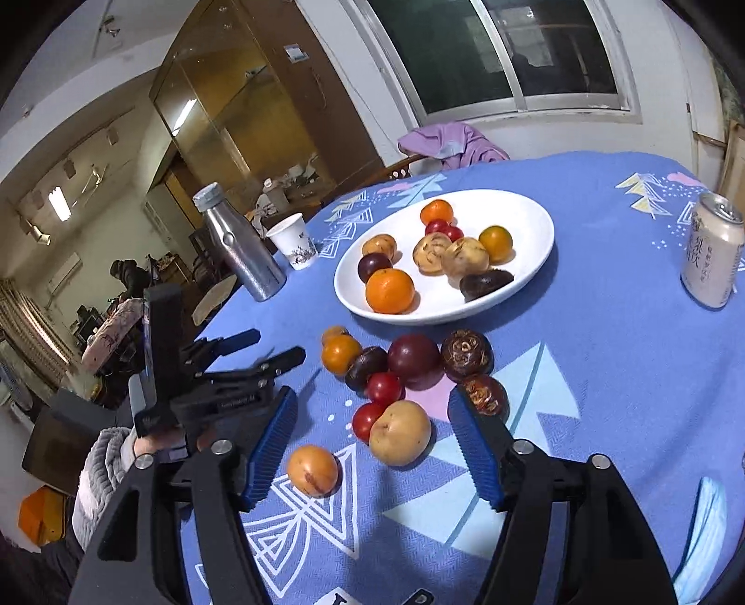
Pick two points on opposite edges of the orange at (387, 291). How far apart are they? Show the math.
True span ~ 4.6 cm
Opposite edges: (365, 291), (415, 291)
Apparent span = 415 - 365 = 50 px
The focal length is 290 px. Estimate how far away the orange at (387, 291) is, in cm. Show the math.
Depth = focal length * true span / apparent span = 290 * 4.6 / 50 = 26.7 cm
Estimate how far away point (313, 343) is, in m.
0.33
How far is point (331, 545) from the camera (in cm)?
15.2
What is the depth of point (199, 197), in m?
0.35
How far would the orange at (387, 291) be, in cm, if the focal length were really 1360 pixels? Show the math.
Depth = focal length * true span / apparent span = 1360 * 4.6 / 50 = 125.1 cm
